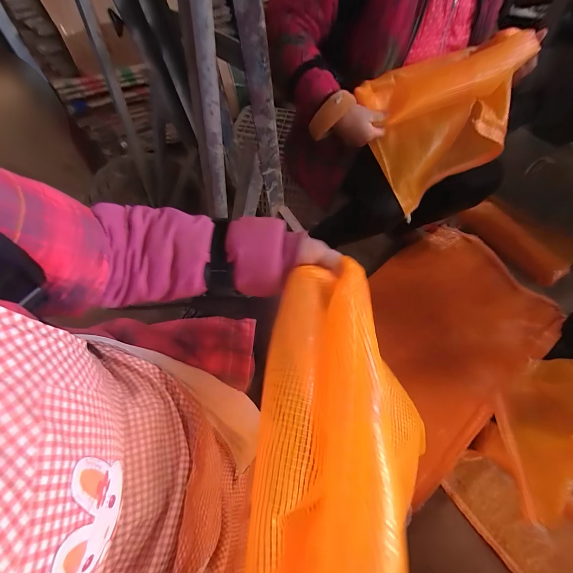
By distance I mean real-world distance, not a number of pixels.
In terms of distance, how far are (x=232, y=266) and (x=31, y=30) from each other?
114.8cm

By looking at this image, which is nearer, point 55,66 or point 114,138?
point 55,66

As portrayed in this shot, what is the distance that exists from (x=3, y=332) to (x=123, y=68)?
4.132ft

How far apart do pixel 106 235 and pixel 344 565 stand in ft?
1.095

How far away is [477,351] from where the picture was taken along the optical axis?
807 millimetres

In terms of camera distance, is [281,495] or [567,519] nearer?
[281,495]

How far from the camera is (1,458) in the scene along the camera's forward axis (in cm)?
12.5

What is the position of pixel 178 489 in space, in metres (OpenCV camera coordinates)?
(-0.110, 0.206, 0.282)

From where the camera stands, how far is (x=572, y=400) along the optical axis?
1.621 ft

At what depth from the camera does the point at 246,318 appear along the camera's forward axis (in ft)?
1.421

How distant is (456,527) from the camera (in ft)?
2.107

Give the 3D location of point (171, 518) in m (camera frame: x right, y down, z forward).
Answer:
(-0.111, 0.224, 0.267)

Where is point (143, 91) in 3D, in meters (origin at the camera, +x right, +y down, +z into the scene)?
(-0.544, -0.740, 1.053)

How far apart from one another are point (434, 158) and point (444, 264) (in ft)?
1.510

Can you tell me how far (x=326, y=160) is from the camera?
741mm

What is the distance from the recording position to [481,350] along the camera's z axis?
80.8 centimetres

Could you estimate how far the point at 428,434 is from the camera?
0.672 metres

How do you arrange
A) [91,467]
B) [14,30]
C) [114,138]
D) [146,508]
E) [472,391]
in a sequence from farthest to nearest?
[114,138] → [14,30] → [472,391] → [146,508] → [91,467]

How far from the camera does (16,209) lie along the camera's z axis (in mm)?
194

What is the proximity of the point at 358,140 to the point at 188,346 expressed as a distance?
1.817ft

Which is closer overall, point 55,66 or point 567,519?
point 567,519

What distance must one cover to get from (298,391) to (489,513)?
0.784 meters

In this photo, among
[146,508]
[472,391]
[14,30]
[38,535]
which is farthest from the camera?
[14,30]
